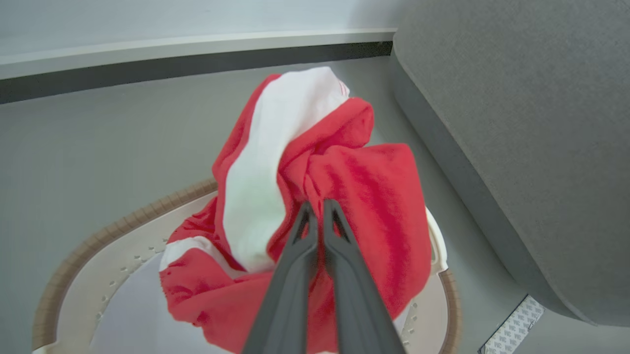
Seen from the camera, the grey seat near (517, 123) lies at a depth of 29 cm.
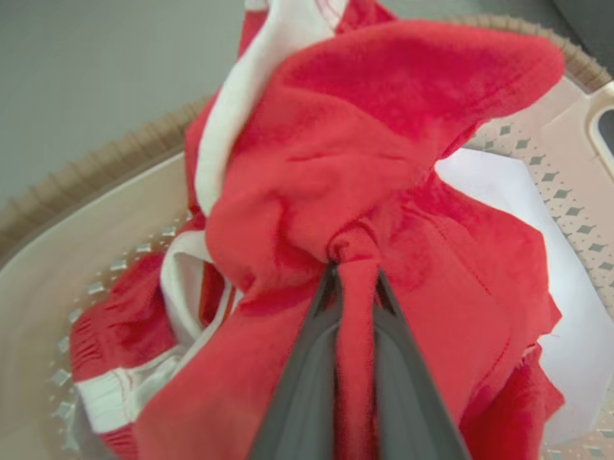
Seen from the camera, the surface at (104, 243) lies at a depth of 14 cm.
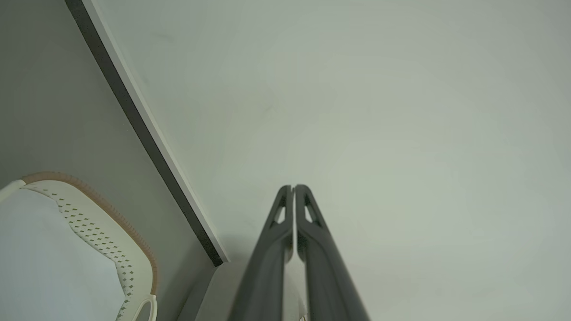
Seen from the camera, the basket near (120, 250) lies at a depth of 42 cm.
